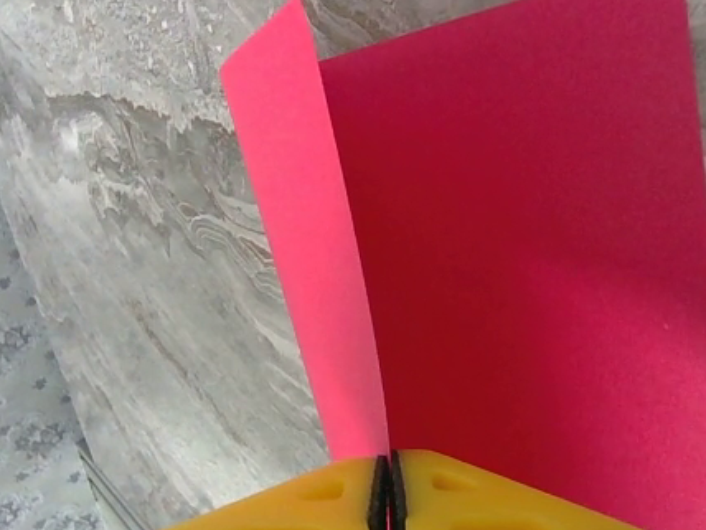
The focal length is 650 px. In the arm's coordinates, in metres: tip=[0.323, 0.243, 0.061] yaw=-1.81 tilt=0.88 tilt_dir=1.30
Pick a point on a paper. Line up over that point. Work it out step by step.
Paper: pixel (508, 147)
Where the gripper would land: (562, 370)
Offset right in the picture ≈ -0.015 m
Offset up in the picture ≈ 0.039 m
Picture right, in the arm's axes = (cos(yaw), sin(yaw)) = (cos(-1.81), sin(-1.81)) = (-0.237, -0.972)
Picture up, in the arm's axes = (-sin(yaw), cos(yaw)) = (0.972, -0.237)
Move = offset right × picture right + offset up × picture up = -0.015 × (-0.237, -0.972) + 0.039 × (0.972, -0.237) = (0.041, 0.005) m
Target = tip + move = (0.323, 0.243) + (0.041, 0.005) = (0.364, 0.248) m
Distance to move = √(0.041² + 0.005²) = 0.041 m
Already lined up (within 0.02 m)? 0.041 ≥ 0.02, so no
